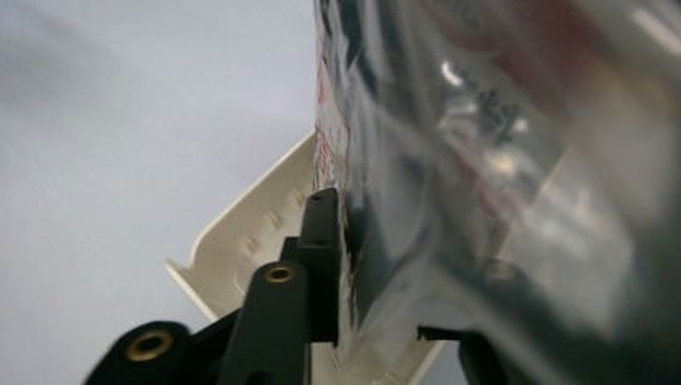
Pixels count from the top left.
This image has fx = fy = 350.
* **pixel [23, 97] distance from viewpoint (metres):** 0.35
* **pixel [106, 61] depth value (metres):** 0.37
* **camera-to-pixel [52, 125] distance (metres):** 0.33
